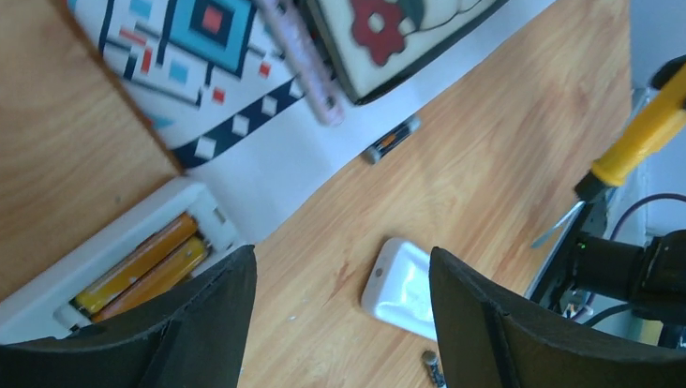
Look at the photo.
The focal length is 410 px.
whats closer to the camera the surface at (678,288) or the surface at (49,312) The surface at (49,312) sits closer.
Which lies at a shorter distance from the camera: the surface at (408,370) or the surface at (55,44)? Pretty sure it's the surface at (55,44).
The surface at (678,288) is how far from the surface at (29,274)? 0.468 metres
